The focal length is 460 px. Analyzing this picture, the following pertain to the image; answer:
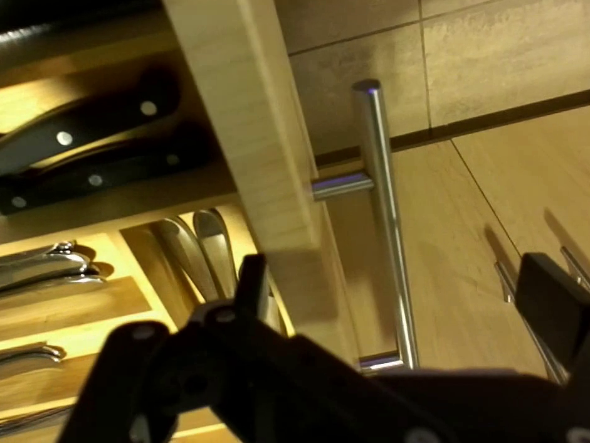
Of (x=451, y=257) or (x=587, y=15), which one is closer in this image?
(x=451, y=257)

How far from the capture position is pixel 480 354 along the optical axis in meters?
0.548

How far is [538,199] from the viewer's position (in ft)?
2.295

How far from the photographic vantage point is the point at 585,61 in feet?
2.921

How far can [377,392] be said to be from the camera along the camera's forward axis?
80 millimetres

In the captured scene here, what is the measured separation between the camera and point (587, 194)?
2.229 feet

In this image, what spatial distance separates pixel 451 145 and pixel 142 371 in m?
0.853

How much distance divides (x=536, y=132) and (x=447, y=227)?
27.6 centimetres

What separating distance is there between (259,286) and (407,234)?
0.632 meters

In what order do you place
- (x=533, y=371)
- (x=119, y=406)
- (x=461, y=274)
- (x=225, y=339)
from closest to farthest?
(x=119, y=406), (x=225, y=339), (x=533, y=371), (x=461, y=274)

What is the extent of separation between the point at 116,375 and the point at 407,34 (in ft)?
2.892

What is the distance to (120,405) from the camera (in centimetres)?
8.5

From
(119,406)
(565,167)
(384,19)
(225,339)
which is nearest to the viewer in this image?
(119,406)

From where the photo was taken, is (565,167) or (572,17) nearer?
(565,167)

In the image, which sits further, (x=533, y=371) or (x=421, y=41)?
(x=421, y=41)

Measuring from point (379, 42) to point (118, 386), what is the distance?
0.872 meters

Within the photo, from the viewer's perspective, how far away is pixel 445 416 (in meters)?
0.084

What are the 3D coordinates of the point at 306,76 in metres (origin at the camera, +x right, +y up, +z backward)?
(0.023, 0.281, -0.889)

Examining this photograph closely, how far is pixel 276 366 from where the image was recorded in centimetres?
8.9

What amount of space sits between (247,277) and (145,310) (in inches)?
4.24

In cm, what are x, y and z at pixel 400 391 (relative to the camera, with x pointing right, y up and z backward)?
(2.1, -3.3, -8.9)

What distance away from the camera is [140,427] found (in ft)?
0.271

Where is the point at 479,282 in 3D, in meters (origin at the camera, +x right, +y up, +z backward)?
(0.254, -0.083, -0.625)
